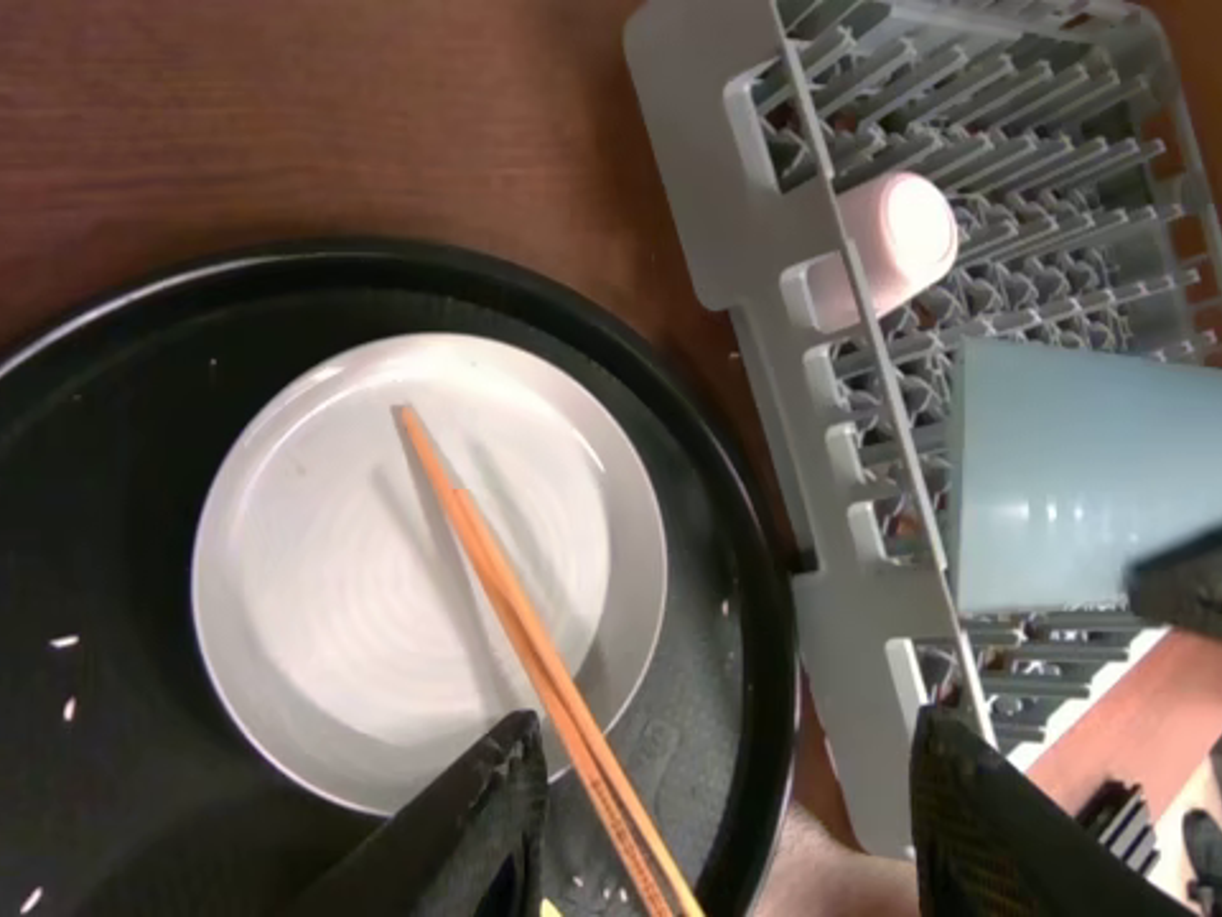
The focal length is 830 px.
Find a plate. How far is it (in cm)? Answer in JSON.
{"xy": [357, 650], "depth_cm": 31.2}
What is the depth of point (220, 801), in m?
0.278
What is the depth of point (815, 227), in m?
0.388
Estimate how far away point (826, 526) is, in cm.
42.3
